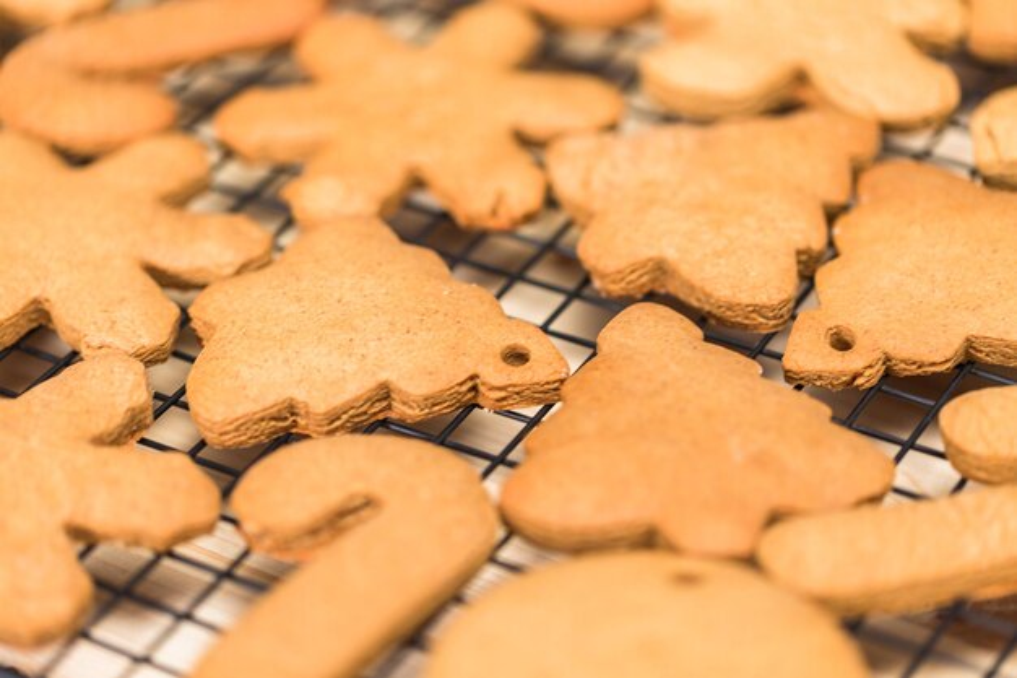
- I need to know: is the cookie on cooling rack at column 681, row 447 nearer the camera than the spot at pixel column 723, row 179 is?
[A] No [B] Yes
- B
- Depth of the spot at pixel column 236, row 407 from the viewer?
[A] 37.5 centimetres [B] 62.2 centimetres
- A
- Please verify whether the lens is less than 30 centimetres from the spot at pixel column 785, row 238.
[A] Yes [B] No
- B
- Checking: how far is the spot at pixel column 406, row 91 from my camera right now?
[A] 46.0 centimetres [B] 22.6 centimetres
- A
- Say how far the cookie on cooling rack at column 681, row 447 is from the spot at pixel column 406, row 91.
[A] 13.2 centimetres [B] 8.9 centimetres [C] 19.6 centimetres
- A
